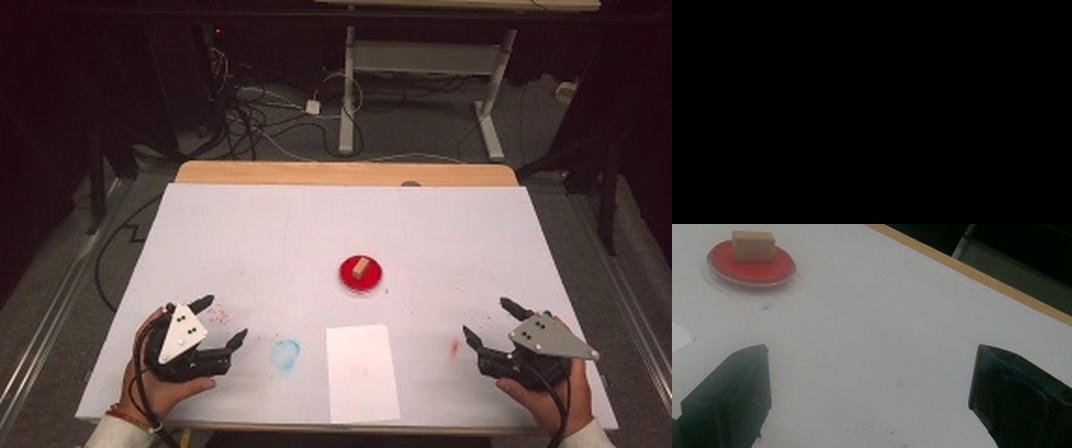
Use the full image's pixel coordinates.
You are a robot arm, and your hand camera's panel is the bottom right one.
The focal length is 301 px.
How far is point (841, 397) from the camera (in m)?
0.211
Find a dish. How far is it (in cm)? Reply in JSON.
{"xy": [751, 267], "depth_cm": 27.2}
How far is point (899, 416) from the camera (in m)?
0.212
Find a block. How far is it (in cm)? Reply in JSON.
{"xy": [755, 246], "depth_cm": 26.6}
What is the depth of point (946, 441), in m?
0.207
